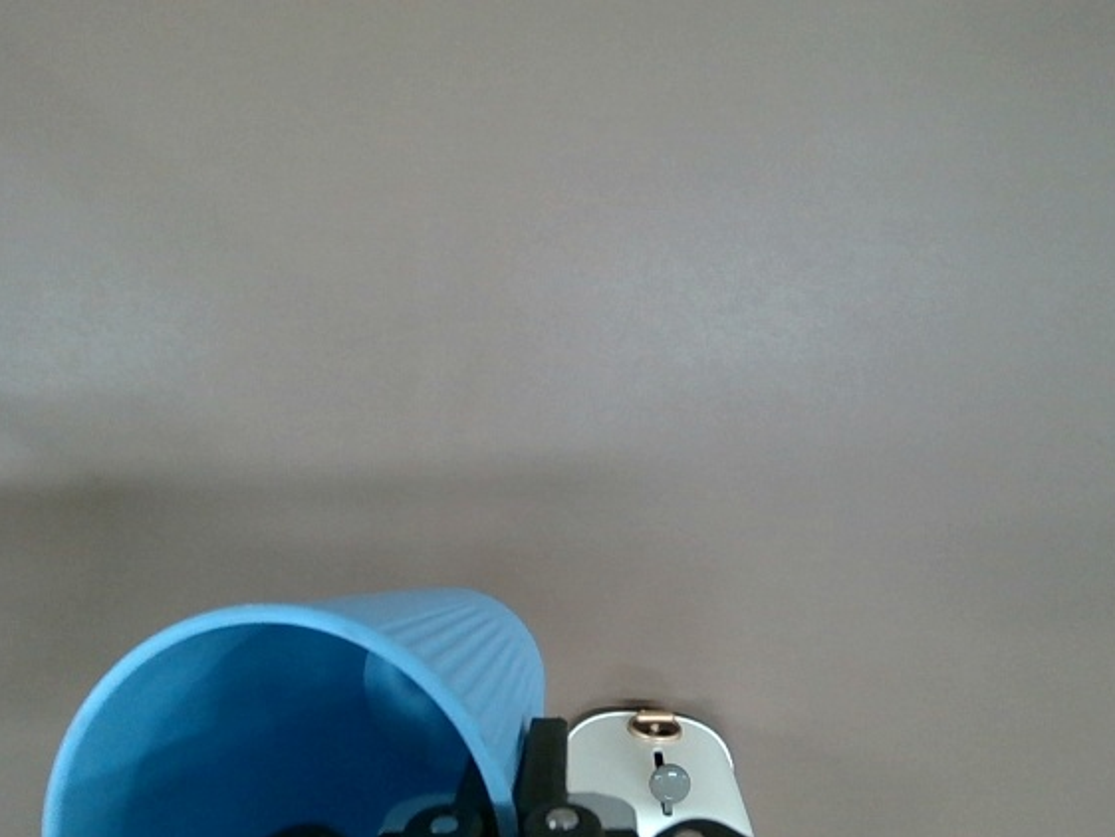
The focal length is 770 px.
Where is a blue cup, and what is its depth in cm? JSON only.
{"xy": [252, 722], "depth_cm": 18.8}
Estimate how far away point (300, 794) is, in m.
0.198
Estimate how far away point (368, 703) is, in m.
0.234
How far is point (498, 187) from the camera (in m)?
0.554
